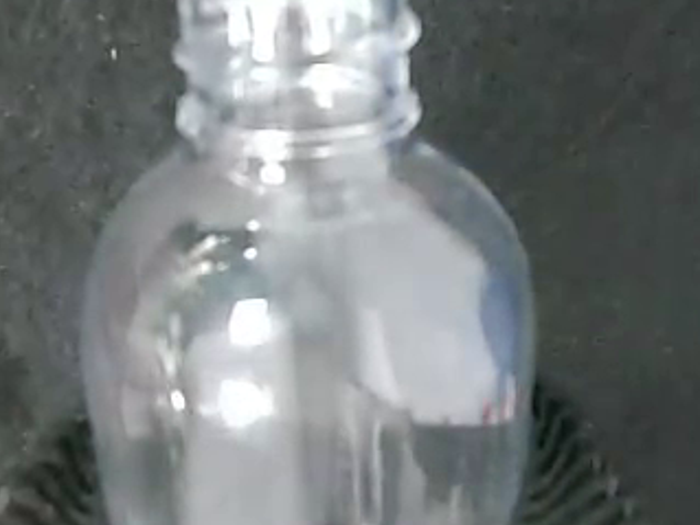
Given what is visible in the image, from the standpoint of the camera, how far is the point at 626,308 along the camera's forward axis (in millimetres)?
188

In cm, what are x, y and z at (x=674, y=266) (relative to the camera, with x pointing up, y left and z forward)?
(-0.1, -6.1, 18.6)

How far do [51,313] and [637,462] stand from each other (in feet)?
0.381

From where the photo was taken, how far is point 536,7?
17.3cm

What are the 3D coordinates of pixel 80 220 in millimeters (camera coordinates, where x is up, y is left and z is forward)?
(7, 48, 178)

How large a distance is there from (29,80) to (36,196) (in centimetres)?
2.0

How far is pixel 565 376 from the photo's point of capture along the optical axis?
19.1cm

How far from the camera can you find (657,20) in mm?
175

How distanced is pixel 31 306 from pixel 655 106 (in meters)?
0.118

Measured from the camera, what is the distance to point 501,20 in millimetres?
173

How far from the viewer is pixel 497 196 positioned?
18.1 centimetres

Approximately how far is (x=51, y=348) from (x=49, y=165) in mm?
34

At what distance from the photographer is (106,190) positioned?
17.6 centimetres

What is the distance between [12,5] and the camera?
0.168m

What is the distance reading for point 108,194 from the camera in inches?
6.95

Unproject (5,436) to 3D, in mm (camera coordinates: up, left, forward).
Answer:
(-32, 64, 187)
